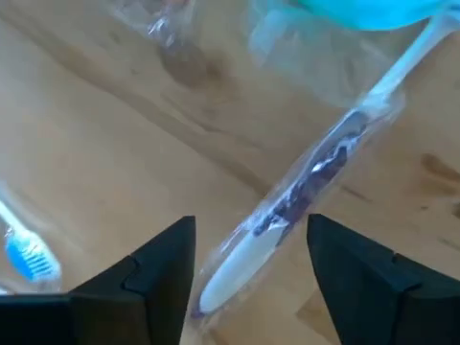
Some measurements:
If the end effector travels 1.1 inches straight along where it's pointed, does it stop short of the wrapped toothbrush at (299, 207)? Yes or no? No
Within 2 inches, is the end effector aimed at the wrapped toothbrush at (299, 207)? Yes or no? Yes
